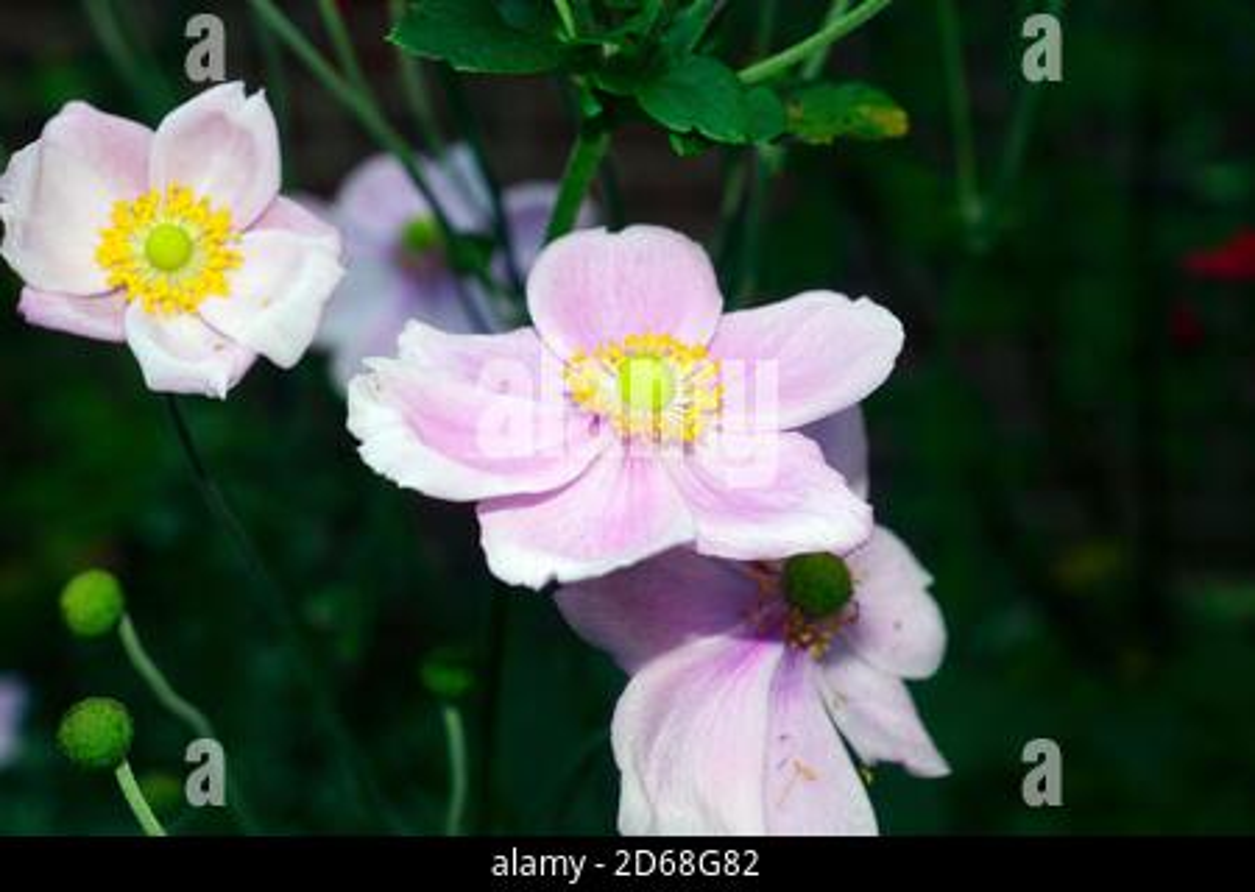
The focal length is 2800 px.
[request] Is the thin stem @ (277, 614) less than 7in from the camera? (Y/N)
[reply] N.
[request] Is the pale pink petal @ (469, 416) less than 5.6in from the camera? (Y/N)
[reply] N.
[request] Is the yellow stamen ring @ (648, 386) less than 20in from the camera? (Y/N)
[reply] Y.
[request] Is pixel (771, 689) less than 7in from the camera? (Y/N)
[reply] N.
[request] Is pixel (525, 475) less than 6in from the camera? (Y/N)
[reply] N.
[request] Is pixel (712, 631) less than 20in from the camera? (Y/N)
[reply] Y.
